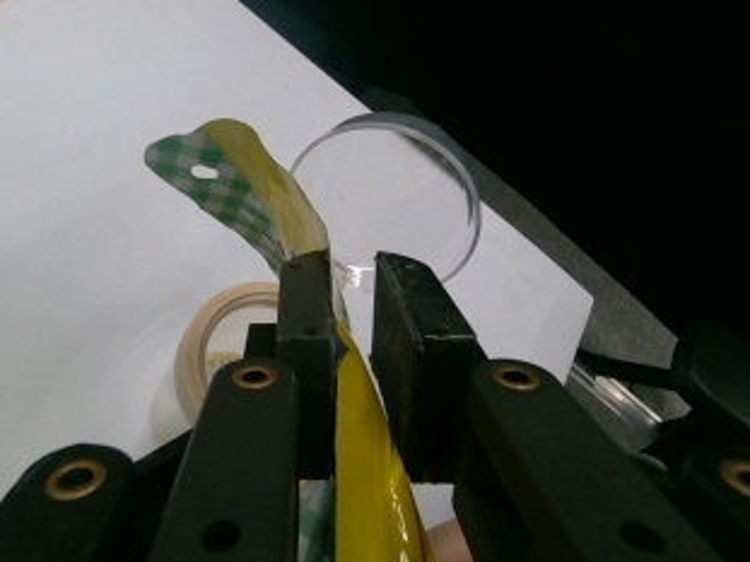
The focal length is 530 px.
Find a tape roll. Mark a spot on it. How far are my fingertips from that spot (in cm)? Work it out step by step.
Where the fingertips would meet: pixel (345, 299), depth ≈ 11.2 cm
Tape roll: pixel (203, 355), depth ≈ 21.5 cm
Forward = object depth − fingertip depth = 21.5 − 11.2 = 10.3 cm
Right of the fingertips ≈ -4.9 cm
Down from the fingertips ≈ 2.5 cm
Straight-line distance = √(forward² + right² + down²) = √(10.3² + (-4.9)² + 2.5²) = 11.7 cm
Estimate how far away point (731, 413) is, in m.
0.349
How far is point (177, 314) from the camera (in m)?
0.316
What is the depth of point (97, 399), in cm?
27.8
